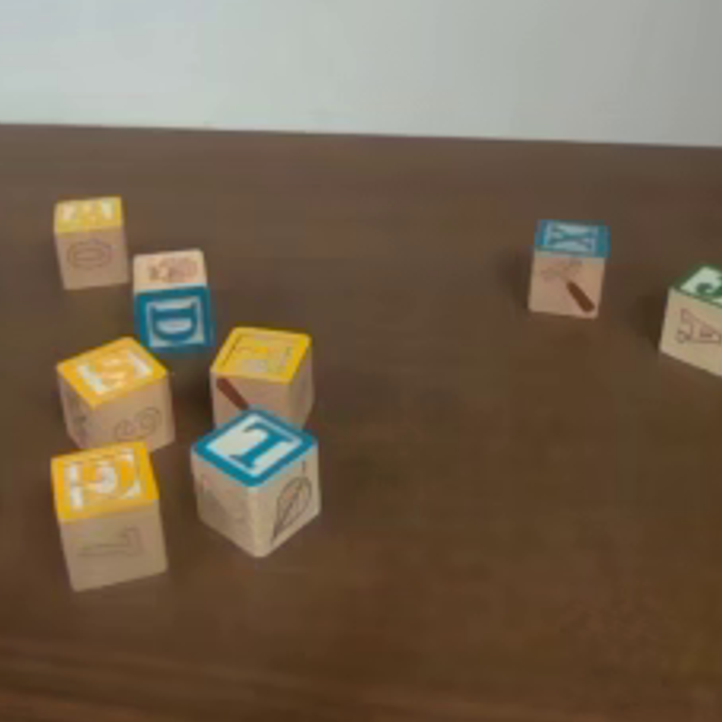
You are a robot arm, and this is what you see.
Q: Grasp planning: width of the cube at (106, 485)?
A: 0.029 meters
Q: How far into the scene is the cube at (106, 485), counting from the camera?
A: 0.317 meters
